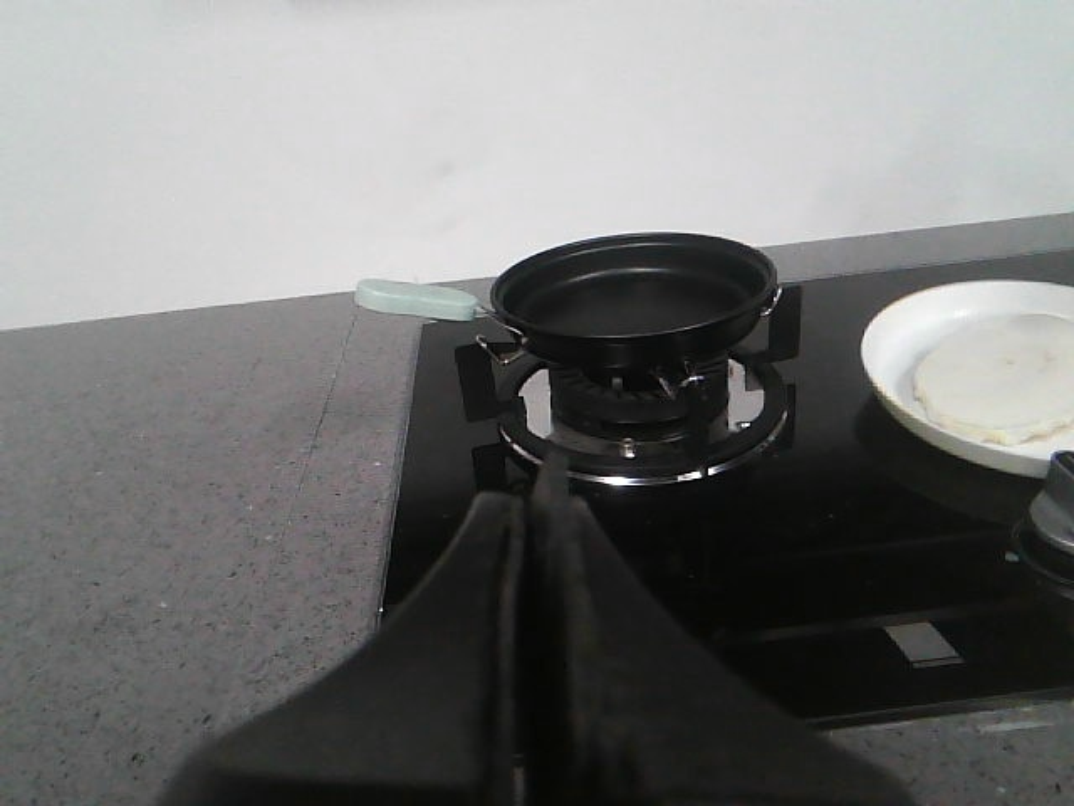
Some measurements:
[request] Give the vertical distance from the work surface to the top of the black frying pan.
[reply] 0.092 m.
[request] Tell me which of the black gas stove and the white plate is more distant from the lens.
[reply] The white plate.
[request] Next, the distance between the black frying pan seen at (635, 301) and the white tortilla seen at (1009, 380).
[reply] 0.218 m.
